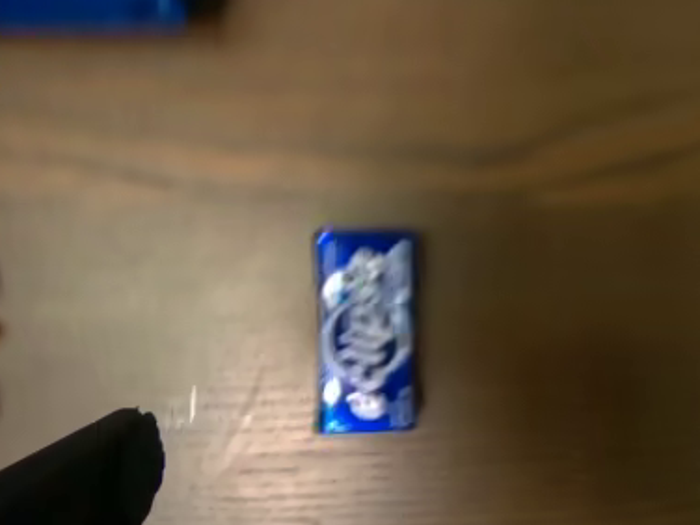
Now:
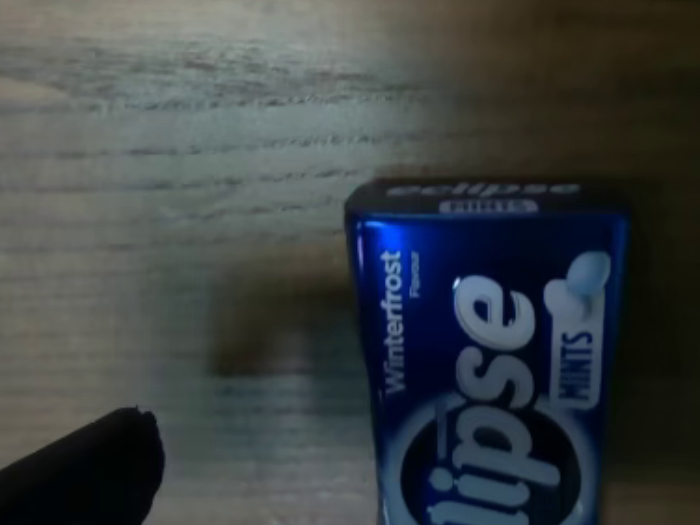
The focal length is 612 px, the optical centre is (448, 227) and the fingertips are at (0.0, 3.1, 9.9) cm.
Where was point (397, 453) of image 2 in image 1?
[328, 325]
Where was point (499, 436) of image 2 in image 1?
[367, 318]
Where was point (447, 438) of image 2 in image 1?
[346, 319]
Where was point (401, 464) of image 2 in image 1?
[328, 331]
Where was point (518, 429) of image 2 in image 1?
[375, 314]
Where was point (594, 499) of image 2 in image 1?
[412, 349]
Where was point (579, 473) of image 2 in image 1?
[403, 333]
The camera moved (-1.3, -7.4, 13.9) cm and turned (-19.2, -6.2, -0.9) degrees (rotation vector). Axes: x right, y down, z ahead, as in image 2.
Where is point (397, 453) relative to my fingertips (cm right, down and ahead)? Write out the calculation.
Same point in image 1: (328, 325)
Lens distortion: small
Corrected for the turn = (328, 325) rotated by (19.2, 6.2, 0.9) degrees = (396, 116)
Parallax in y = 116 - 453 = -337 px
Pixels from centre = 116 - 227 = -111 px
Depth = (focal length * move down - pixels from centre * move ahead) / parallax = (612 * (-7.4) - (-111) * 13.9) / (-337) = (-4528.8 - (-1542.9)) / (-337) = -2985.9 / (-337) = 8.9 cm
Right of the camera = (x - centre x) * depth / focal length = (397 - 448) * 8.9 / 612 = -0.7 cm
Down from the camera = (y - centre y) * depth / focal length = (453 - 227) * 8.9 / 612 = 3.3 cm
Offset = (right, down, depth) - fingertips = (-0.7, 3.3, 8.9) - (0.0, 3.1, 9.9) = (-0.7, 0.2, -1.0) cm
Between the fingers? yes
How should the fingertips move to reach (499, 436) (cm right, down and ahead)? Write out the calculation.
Same point in image 1: (367, 318)
Lens distortion: small
Corrected for the turn = (367, 318) rotated by (19.2, 6.2, 0.9) degrees = (434, 110)
Parallax in y = 110 - 436 = -326 px
Pixels from centre = 110 - 227 = -117 px
Depth = (focal length * move down - pixels from centre * move ahead) / parallax = (612 * (-7.4) - (-117) * 13.9) / (-326) = (-4528.8 - (-1626.3)) / (-326) = -2902.5 / (-326) = 8.9 cm
Right of the camera = (x - centre x) * depth / focal length = (499 - 448) * 8.9 / 612 = 0.7 cm
Down from the camera = (y - centre y) * depth / focal length = (436 - 227) * 8.9 / 612 = 3.0 cm
Offset = (right, down, depth) - fingertips = (0.7, 3.0, 8.9) - (0.0, 3.1, 9.9) = (0.7, -0.1, -1.0) cm
Between the fingers? yes
